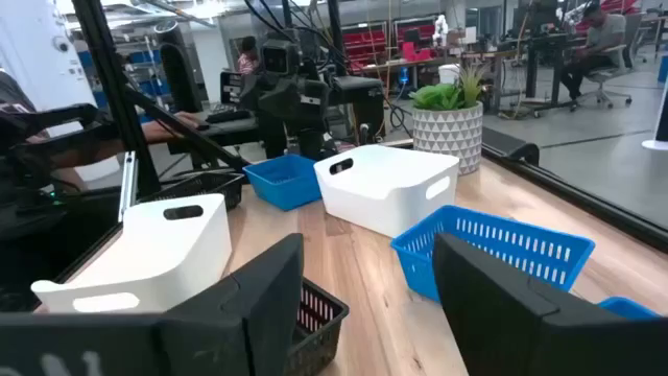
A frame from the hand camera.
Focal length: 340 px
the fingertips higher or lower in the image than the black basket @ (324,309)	higher
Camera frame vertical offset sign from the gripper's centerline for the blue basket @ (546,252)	down
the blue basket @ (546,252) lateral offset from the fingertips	right: 198 mm
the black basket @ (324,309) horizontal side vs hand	left
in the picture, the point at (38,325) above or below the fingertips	below
